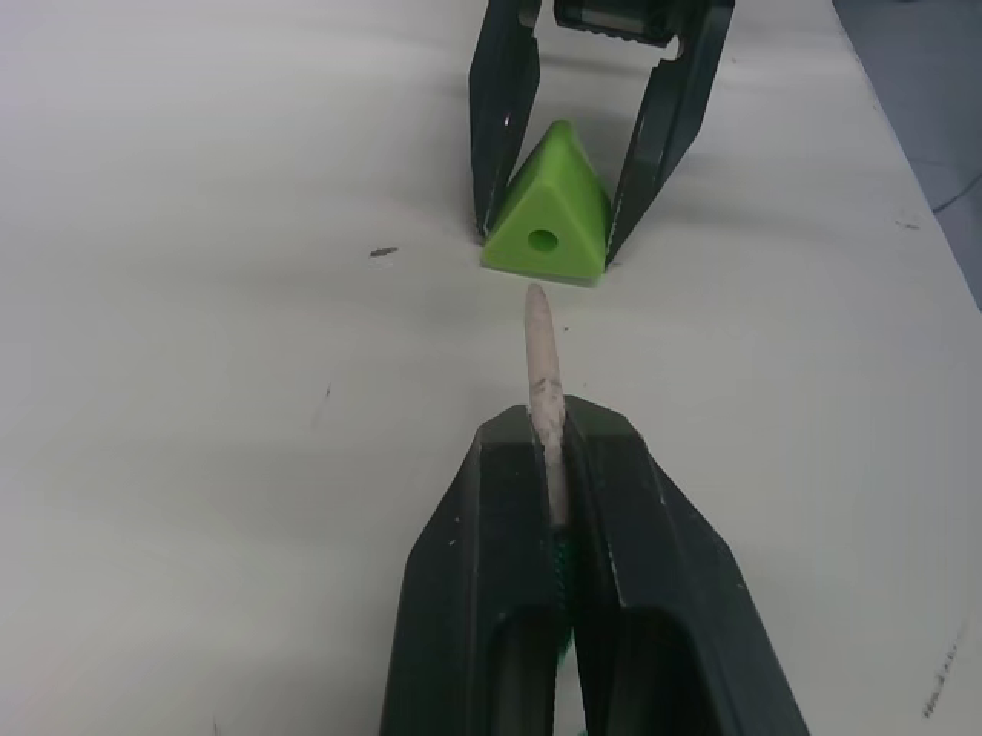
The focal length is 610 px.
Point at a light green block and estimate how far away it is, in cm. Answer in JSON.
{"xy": [554, 221], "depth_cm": 16.3}
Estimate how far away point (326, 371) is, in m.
0.151
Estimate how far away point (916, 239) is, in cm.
19.0
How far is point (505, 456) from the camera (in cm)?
7.3
